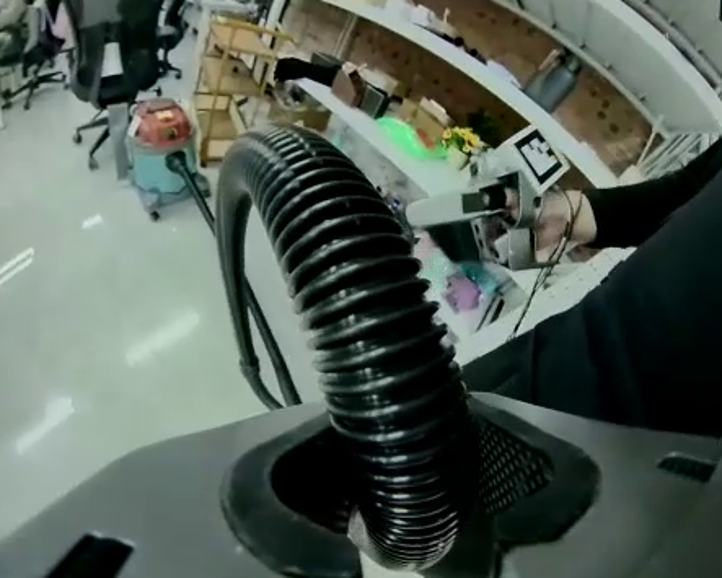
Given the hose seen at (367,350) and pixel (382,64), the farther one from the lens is pixel (382,64).
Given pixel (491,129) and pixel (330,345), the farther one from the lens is pixel (491,129).
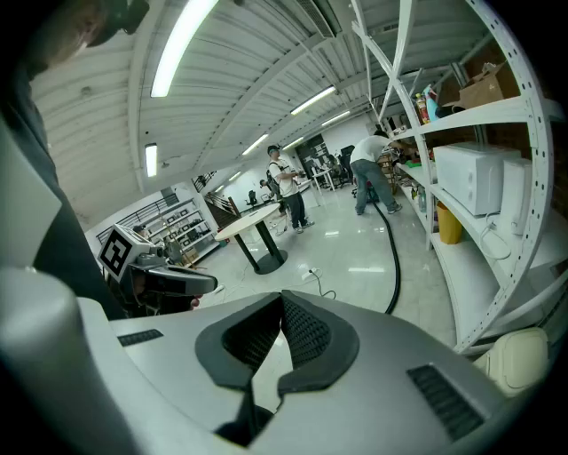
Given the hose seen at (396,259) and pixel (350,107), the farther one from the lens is pixel (350,107).
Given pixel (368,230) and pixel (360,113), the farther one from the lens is pixel (360,113).
